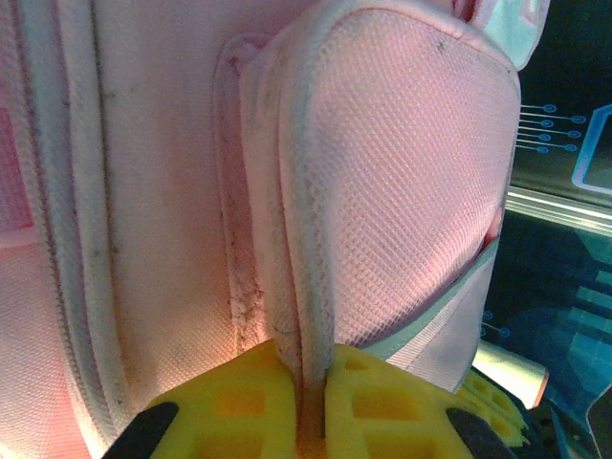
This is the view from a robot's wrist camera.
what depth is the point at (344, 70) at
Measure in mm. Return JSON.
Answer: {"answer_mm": 75}
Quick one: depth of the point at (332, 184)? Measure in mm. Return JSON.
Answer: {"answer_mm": 78}
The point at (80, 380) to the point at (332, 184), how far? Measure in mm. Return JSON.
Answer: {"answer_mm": 90}
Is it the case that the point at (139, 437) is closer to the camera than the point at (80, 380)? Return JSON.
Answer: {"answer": true}
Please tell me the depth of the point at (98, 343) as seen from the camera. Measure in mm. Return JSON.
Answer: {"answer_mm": 101}
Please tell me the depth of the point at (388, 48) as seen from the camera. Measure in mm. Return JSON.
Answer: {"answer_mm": 81}
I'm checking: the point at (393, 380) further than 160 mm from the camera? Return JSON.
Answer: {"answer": false}
